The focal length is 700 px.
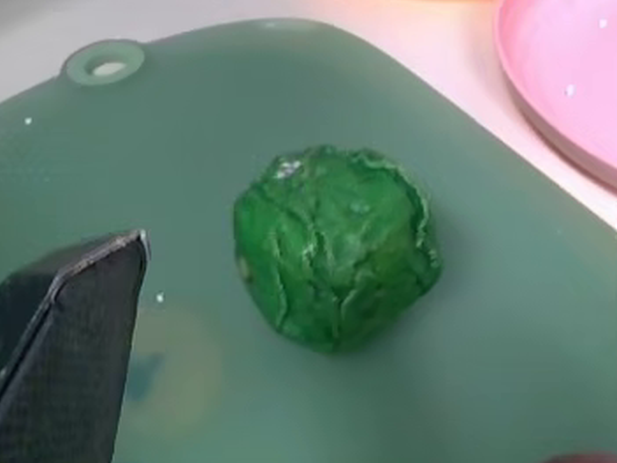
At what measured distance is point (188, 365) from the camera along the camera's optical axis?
0.21 m

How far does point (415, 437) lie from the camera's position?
0.19 metres

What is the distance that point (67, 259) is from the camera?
0.08 m

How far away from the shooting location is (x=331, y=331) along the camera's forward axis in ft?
0.64

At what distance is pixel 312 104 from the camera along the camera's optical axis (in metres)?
0.29

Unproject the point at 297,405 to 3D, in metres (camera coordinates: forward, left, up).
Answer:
(0.199, 0.003, -0.049)

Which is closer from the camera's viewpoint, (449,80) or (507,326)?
(507,326)

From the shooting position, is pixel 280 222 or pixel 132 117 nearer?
pixel 280 222

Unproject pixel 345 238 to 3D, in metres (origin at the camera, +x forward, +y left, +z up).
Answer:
(0.185, -0.010, -0.002)

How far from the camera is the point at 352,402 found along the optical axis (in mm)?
198

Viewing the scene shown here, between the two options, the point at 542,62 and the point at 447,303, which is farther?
the point at 542,62

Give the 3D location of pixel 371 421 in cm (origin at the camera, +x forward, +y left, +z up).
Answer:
(19.4, -1.8, -5.2)

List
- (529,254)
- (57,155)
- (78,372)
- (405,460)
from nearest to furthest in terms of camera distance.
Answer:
1. (78,372)
2. (405,460)
3. (529,254)
4. (57,155)

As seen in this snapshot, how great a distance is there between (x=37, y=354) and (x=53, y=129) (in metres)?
0.24

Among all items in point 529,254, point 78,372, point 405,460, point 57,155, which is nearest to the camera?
point 78,372

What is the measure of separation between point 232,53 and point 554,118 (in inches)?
5.74

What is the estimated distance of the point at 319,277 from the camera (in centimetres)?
18.5

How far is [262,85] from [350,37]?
2.01 inches

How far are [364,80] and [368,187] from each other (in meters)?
0.12

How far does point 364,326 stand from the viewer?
0.644 ft

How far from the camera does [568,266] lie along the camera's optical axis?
0.22 meters

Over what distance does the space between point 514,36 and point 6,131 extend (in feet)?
0.72

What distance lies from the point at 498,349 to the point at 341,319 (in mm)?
50
